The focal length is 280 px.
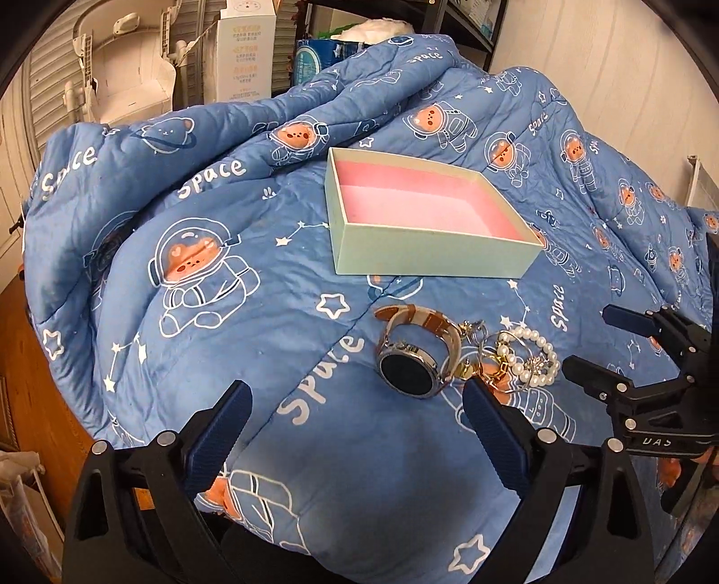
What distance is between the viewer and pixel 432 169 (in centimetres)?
30.4

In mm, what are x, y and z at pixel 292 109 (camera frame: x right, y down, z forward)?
(-88, -253, 290)

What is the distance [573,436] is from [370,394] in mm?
172

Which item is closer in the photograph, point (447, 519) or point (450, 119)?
point (447, 519)

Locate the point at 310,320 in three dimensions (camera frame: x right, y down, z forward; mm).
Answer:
(-33, 12, 182)

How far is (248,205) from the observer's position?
0.23 metres

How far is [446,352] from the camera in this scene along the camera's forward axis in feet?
0.61

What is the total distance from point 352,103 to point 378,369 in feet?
1.09

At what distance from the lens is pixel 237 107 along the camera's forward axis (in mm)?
232

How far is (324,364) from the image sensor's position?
163 mm

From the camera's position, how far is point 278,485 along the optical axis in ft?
0.37

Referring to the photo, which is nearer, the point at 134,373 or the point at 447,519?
the point at 447,519

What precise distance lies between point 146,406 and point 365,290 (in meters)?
0.19

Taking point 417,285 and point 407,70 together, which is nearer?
point 417,285

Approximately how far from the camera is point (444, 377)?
0.560 ft

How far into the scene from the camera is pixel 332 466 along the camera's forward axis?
0.12m

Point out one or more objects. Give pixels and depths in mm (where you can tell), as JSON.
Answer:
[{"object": "pearl bracelet", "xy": [536, 355]}, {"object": "blue quilt", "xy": [189, 360], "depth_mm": 143}, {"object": "box", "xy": [431, 256], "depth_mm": 215}, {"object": "watch", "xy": [410, 355], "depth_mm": 149}]

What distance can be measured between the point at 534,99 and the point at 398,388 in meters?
0.54
